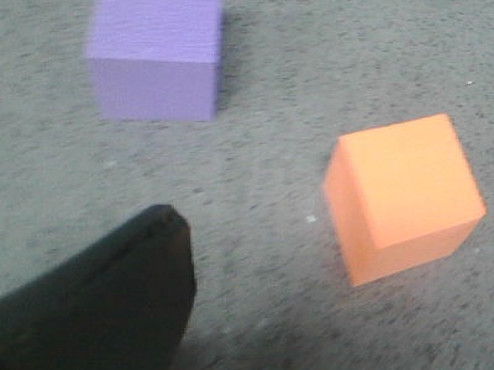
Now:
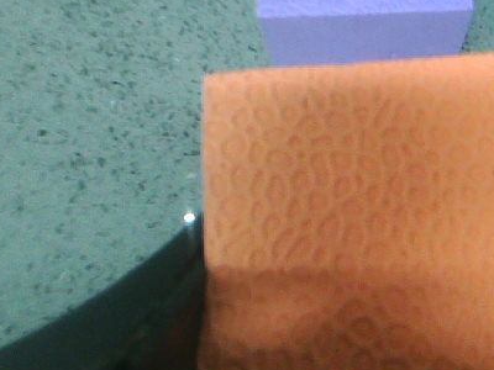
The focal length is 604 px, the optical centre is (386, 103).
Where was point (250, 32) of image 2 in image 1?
[84, 75]
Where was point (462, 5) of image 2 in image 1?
[208, 60]
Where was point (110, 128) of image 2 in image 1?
out of view
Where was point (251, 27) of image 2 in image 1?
[86, 71]
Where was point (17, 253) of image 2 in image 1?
out of view
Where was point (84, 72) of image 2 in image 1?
out of view
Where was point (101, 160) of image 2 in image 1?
out of view
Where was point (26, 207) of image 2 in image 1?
out of view
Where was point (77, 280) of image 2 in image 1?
out of view
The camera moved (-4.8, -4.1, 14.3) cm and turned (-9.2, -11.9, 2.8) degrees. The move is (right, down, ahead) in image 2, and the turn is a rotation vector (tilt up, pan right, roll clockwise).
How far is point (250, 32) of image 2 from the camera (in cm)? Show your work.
Match in image 1: (84, 75)
Lens distortion: small
With the camera's turn undone = (84, 75) rotated by (9.2, 11.9, -2.8) degrees = (221, -7)
Disparity in y = -7 - 32 = -39 px
Pixels from centre = -7 - 103 = -110 px
Depth = (focal length * move down - pixels from centre * move ahead) / disparity = (604 * (-4.1) - (-110) * 14.3) / (-39) = (-2476.4 - (-1573)) / (-39) = -903.4 / (-39) = 23.2 cm
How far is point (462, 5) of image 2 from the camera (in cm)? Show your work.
Match in image 1: (208, 60)
Lens distortion: small
With the camera's turn undone = (208, 60) rotated by (9.2, 11.9, -2.8) degrees = (332, -30)
Disparity in x = 332 - 462 = -130 px
Pixels from centre = 332 - 386 = -54 px
Depth = (focal length * move right - pixels from centre * move ahead) / disparity = (604 * (-4.8) - (-54) * 14.3) / (-130) = (-2899.2 - (-772.2)) / (-130) = -2127 / (-130) = 16.4 cm
